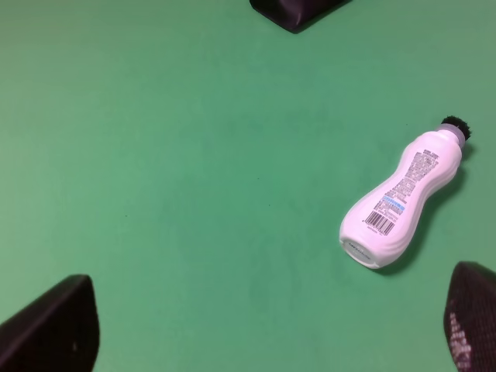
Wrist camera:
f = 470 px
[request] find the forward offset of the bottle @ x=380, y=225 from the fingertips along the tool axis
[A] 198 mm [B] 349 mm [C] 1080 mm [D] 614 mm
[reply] [A]
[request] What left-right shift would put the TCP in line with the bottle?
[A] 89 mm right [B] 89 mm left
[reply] [A]
